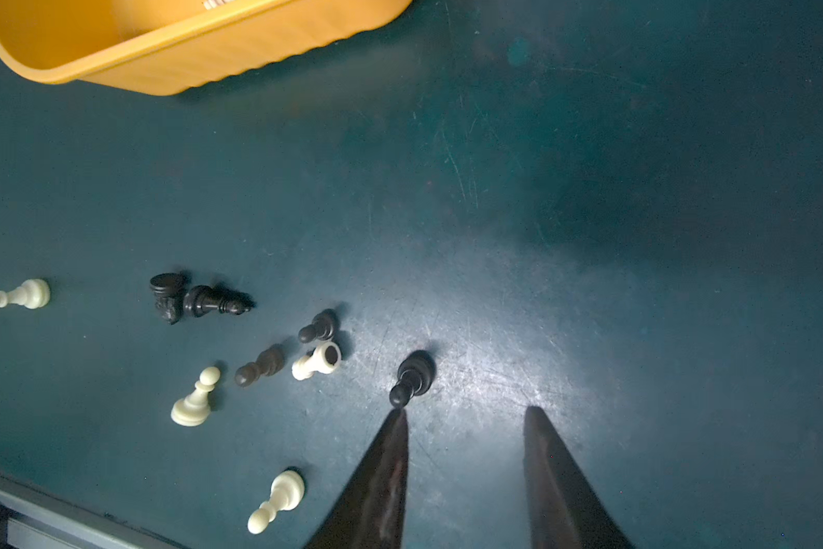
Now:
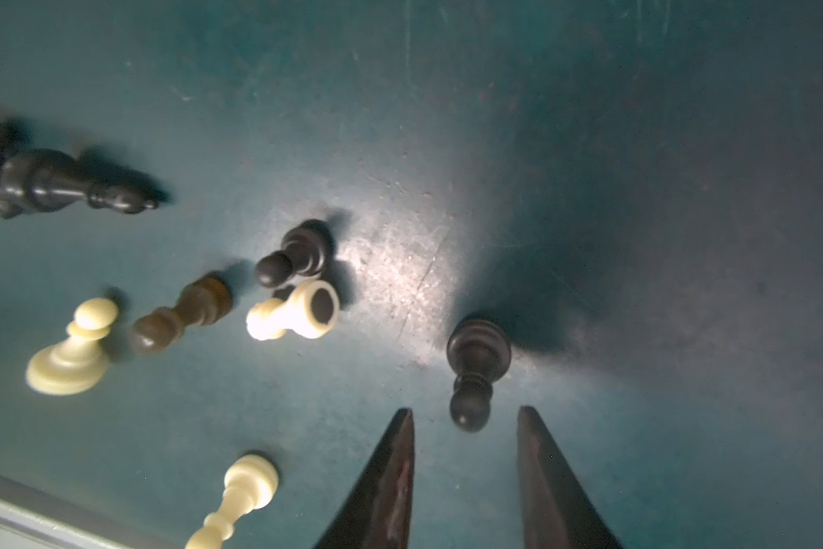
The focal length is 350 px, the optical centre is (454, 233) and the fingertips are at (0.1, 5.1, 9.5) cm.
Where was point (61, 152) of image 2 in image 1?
[206, 286]
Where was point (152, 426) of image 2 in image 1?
[229, 455]
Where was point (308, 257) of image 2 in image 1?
[324, 328]
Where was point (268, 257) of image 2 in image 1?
[304, 327]
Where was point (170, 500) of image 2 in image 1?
[233, 520]
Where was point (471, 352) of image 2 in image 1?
[408, 372]
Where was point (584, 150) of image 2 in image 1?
[453, 260]
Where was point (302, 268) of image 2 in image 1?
[321, 334]
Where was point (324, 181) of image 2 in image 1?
[333, 288]
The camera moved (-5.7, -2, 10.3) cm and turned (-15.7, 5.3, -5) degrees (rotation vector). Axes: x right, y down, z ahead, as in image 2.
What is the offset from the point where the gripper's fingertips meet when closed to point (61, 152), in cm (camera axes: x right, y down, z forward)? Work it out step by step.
Match in image 1: (206, 286)
Lens distortion: small
Without the rotation = (206, 286) rotated by (15.7, -5.3, 5) degrees = (153, 165)
Disparity in x = 153 - 61 = 92 px
Pixels from centre = 153 - 454 = -301 px
Depth = (focal length * move right - pixels from centre * move ahead) / disparity = (350 * (-5.7) - (-301) * 10.3) / 92 = (-1995 - (-3100.3)) / 92 = 1105.3 / 92 = 12.0 cm
Right of the camera: about -13.6 cm
Down from the camera: about -2.6 cm
Offset = (right, down, depth) - fingertips = (-13.6, -2.6, 12.0) - (0.1, 5.1, 9.5) = (-13.7, -7.7, 2.5) cm
Between the fingers? no
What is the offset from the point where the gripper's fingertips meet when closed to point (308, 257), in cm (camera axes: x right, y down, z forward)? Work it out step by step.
Match in image 1: (324, 328)
Lens distortion: small, but non-square pixels can throw off triangulation
Depth by eye: about 11.5 cm
Right of the camera = (x - centre x) * depth / focal length = (308 - 454) * 11.5 / 350 = -4.8 cm
Down from the camera = (y - centre y) * depth / focal length = (257 - 233) * 11.5 / 350 = 0.8 cm
Offset = (right, down, depth) - fingertips = (-4.8, 0.8, 11.5) - (0.1, 5.1, 9.5) = (-4.9, -4.3, 2.0) cm
Between the fingers? no
